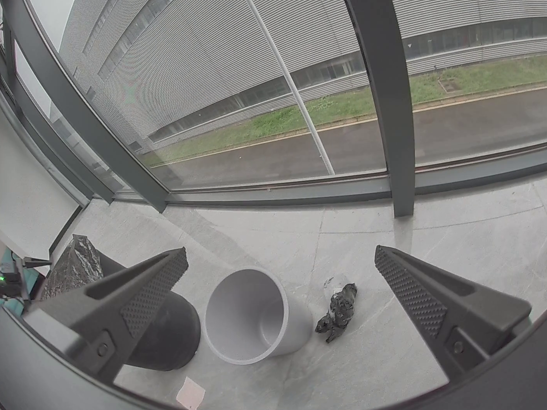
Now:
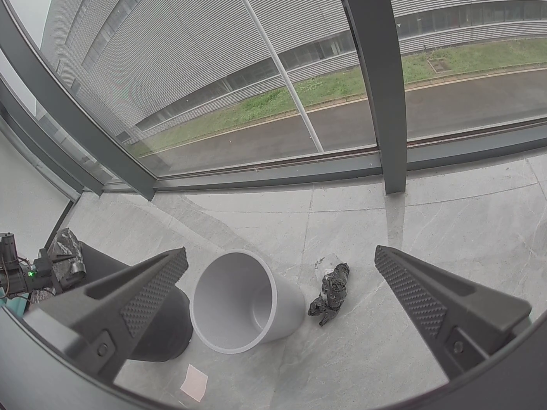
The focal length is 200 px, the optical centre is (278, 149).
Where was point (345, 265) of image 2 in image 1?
[353, 285]
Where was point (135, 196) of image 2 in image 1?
[147, 207]
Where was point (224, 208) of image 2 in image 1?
[233, 222]
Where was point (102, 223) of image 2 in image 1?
[109, 230]
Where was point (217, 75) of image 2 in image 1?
[231, 93]
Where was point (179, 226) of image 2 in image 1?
[189, 240]
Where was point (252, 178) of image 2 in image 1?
[262, 193]
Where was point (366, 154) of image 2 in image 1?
[376, 178]
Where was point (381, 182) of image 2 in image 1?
[390, 206]
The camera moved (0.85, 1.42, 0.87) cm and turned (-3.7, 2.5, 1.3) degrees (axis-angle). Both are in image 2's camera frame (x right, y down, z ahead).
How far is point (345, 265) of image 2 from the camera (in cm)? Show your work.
Same point in image 1: (353, 285)
Lens distortion: too large to triangulate
Estimated depth ≈ 49.1 cm
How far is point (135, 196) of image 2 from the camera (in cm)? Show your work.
Same point in image 1: (147, 207)
Lens distortion: too large to triangulate
Estimated depth ≈ 134.4 cm
